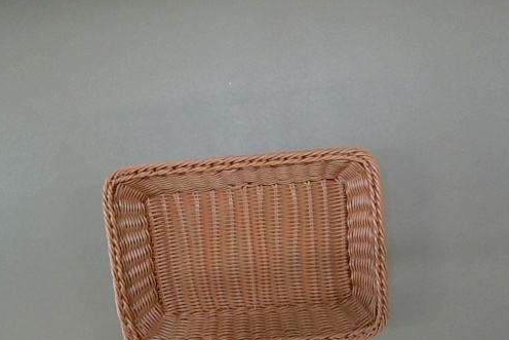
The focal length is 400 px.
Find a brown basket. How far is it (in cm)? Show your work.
Location: (240, 252)
Edges: (111, 262), (384, 242)
Size in pixels = √((384 - 111)² + (262 - 242)²) = 274 px
Physical size ≈ 34.0 cm
Depth = focal length × physical size / size in pixels = 400 × 34.0 / 274 = 49.6 cm
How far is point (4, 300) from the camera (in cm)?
57.1
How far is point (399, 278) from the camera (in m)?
0.557
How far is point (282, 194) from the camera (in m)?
0.541
